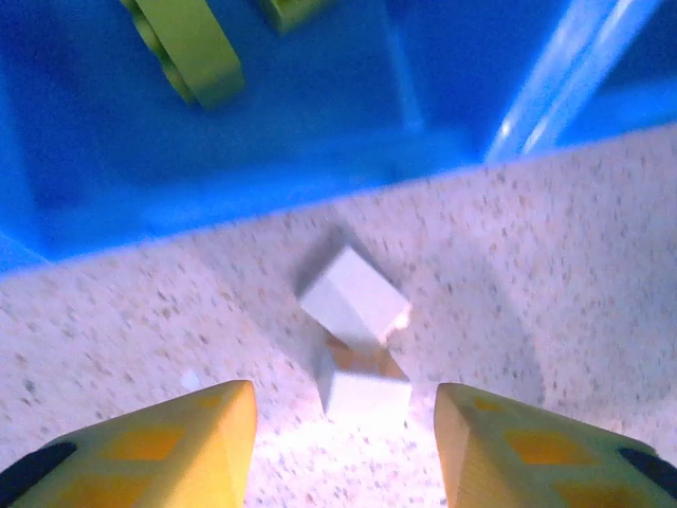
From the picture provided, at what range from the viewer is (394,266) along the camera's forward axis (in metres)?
0.187

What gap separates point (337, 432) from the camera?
191 mm

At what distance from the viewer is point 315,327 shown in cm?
18.4

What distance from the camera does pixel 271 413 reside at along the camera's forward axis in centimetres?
18.5

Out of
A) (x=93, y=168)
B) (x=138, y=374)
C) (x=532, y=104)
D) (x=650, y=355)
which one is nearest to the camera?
(x=532, y=104)

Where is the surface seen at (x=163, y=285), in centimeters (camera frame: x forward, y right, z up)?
(17.2, -7.3, -1.3)

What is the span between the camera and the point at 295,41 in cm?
16.6

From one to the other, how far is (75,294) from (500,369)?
19.5 centimetres

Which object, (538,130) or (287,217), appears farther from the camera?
(287,217)

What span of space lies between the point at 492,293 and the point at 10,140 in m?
0.190

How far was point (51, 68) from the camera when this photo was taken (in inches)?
5.55

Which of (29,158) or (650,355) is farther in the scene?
(650,355)

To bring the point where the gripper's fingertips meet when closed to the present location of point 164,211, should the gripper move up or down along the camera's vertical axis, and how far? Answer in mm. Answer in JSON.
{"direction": "up", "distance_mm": 46}

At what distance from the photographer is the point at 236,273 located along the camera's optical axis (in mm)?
176

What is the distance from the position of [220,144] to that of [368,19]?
0.080 m

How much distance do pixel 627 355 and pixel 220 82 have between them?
0.764 ft

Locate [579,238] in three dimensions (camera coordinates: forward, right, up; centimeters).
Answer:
(20.0, 11.8, 0.7)

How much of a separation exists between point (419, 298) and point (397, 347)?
25mm

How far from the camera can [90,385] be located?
6.75 inches

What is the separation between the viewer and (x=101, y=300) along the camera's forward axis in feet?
0.553

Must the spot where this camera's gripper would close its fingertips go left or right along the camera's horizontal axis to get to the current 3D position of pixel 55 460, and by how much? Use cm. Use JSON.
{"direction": "left", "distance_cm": 4.2}

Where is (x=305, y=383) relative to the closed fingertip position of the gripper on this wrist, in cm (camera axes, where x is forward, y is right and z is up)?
(9.3, -1.6, -2.5)

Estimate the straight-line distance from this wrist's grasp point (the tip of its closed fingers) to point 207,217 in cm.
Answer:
6.6

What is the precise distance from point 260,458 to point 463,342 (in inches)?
4.28

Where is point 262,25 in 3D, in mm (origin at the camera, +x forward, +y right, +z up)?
(164, -30, 91)

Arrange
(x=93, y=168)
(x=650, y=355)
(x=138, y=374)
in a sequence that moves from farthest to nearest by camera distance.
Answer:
(x=650, y=355) → (x=138, y=374) → (x=93, y=168)

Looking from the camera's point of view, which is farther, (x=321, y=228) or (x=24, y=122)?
(x=321, y=228)
